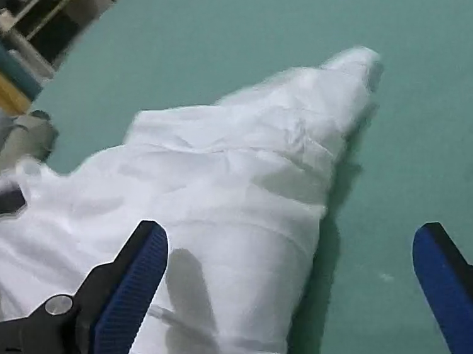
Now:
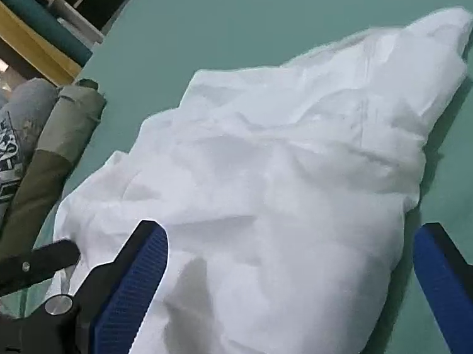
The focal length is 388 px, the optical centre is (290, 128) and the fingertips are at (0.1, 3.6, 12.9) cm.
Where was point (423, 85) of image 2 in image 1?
[336, 112]
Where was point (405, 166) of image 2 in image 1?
[319, 180]
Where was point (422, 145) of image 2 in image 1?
[333, 162]
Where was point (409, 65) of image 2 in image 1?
[320, 95]
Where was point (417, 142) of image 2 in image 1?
[325, 157]
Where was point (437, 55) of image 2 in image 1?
[348, 87]
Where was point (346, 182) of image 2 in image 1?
[272, 193]
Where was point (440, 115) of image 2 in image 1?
[349, 136]
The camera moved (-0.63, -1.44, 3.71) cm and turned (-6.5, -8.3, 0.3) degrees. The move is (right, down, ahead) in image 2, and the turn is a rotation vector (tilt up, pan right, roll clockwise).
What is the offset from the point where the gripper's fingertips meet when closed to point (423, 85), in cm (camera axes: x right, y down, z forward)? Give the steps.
Match in image 1: (336, 112)
Lens distortion: too large to triangulate
Depth ~ 16.4 cm
Right of the camera ~ 5.9 cm
Down from the camera ~ -1.9 cm
From the fingertips = (right, down, depth) - fingertips = (5.9, -1.9, 16.4) - (0.1, 3.6, 12.9) = (5.8, -5.5, 3.5) cm
Would closing now pinch that exact spot? no
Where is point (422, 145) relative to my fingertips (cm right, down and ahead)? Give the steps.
Match in image 1: (333, 162)
Lens distortion: too large to triangulate
Depth ~ 15.5 cm
Right of the camera ~ 5.5 cm
Down from the camera ~ 0.7 cm
From the fingertips = (right, down, depth) - fingertips = (5.5, 0.7, 15.5) - (0.1, 3.6, 12.9) = (5.4, -2.9, 2.6) cm
Would closing now pinch that exact spot? no
